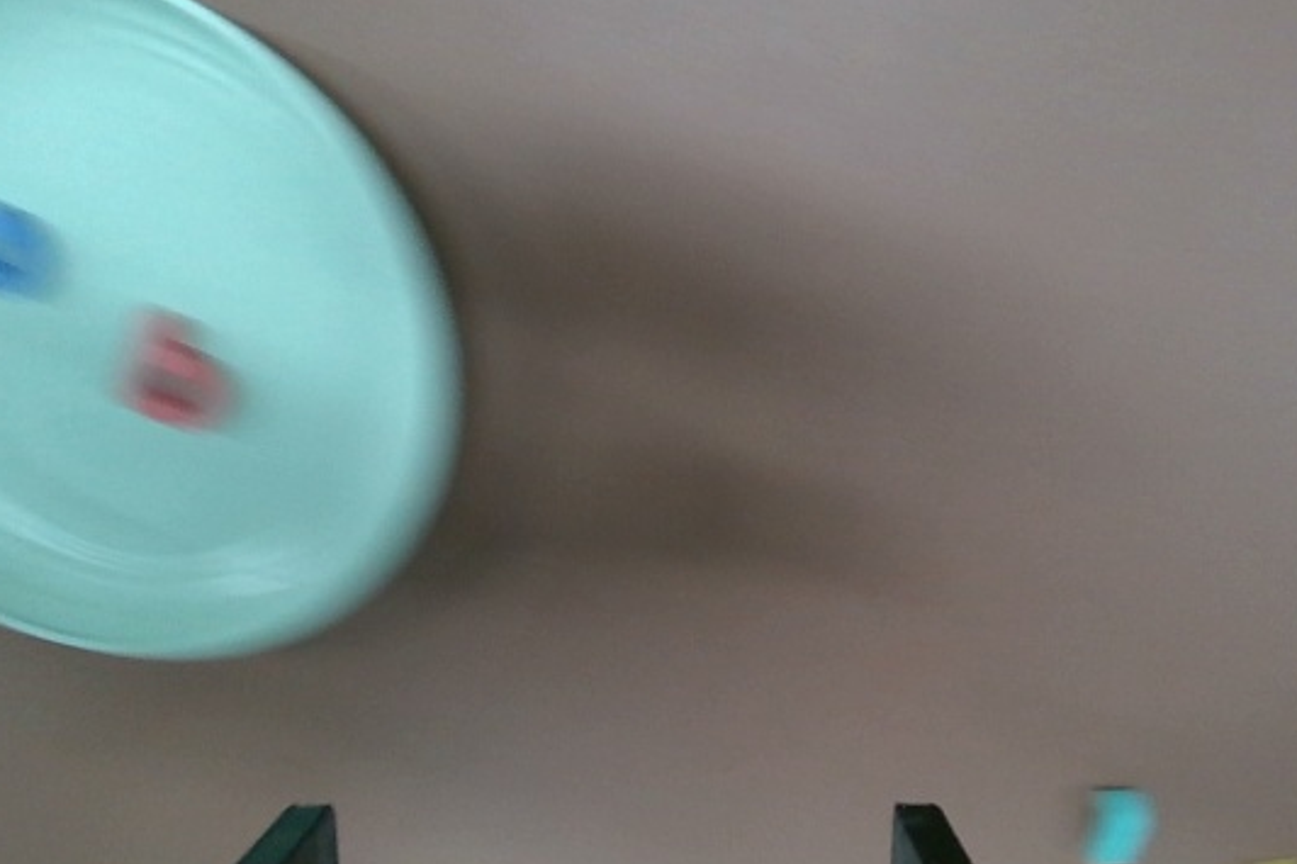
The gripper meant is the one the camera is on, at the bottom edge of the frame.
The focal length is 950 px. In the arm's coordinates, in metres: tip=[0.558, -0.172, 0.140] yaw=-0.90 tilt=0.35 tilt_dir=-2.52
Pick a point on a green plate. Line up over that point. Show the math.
Green plate: at (120, 176)
Spot straight below the gripper: (649, 472)
Offset right in the picture ≈ -0.142 m
Offset up in the picture ≈ 0.093 m
Picture right, in the arm's axes = (cos(yaw), sin(yaw)) = (cos(-0.90), sin(-0.90)) = (0.622, -0.783)
Picture up, in the arm's axes = (-sin(yaw), cos(yaw)) = (0.783, 0.622)
Move = offset right * picture right + offset up * picture up = -0.142 * (0.622, -0.783) + 0.093 * (0.783, 0.622) = (-0.016, 0.169) m
New position = tip + move = (0.558, -0.172) + (-0.016, 0.169) = (0.542, -0.003) m
Length of the move = sqrt((-0.016)^2 + 0.169^2) = 0.170 m
Lined up to begin with (within 0.02 m)? 0.170 >= 0.02, so no
